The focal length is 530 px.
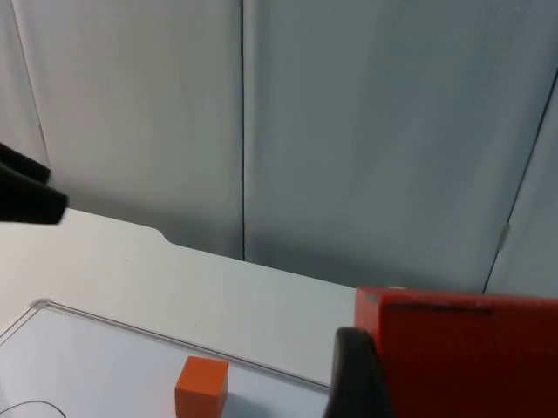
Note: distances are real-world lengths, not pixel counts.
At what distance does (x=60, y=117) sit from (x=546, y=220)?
0.792 m

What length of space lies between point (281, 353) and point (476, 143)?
0.374 meters

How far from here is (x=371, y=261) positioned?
85.7 cm

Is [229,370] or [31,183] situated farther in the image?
[229,370]

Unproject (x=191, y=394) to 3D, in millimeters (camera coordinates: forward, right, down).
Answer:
(575, -94, 183)

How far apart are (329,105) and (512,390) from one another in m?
0.663

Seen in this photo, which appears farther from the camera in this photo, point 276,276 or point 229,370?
point 276,276

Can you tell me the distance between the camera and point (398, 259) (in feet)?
2.749

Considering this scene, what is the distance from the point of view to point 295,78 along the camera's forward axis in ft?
2.399

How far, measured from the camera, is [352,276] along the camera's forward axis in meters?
0.887

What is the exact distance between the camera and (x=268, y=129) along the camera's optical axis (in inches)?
31.13

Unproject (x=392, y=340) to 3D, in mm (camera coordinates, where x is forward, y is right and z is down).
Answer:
(104, 22, 23)

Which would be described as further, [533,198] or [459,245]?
[459,245]

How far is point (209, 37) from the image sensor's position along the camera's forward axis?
746 millimetres

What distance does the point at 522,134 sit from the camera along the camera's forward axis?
2.192ft

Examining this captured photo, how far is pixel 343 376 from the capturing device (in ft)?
0.310

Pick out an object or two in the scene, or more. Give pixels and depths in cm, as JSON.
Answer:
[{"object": "red-orange cube", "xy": [200, 389], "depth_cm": 57.5}]

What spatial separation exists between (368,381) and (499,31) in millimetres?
623
